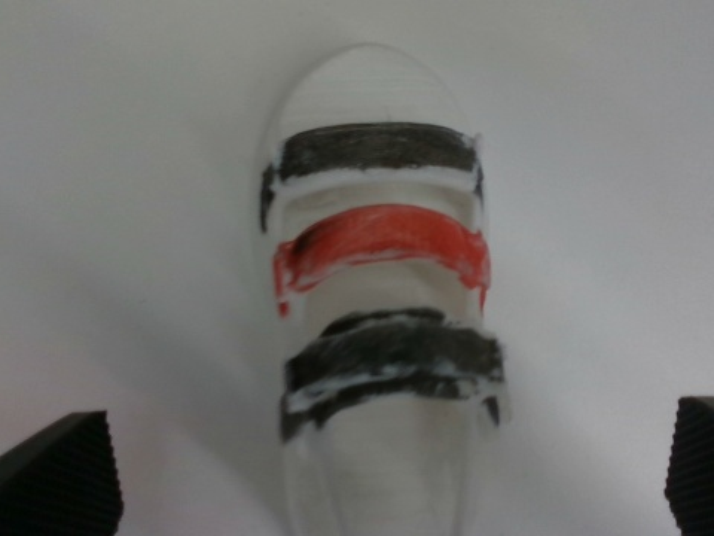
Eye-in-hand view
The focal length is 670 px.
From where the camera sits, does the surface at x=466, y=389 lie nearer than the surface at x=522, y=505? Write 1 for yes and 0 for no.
1
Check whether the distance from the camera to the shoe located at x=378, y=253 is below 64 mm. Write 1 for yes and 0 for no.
0
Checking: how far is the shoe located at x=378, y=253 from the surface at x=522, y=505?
About 94 mm, straight-line.
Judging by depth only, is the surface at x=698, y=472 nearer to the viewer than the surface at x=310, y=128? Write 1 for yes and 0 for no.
1
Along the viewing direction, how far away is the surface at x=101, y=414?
110 mm from the camera.
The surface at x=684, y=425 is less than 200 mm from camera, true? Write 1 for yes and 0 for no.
1
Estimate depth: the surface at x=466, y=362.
That's 128 mm.
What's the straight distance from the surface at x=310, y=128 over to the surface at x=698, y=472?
About 97 mm, straight-line.
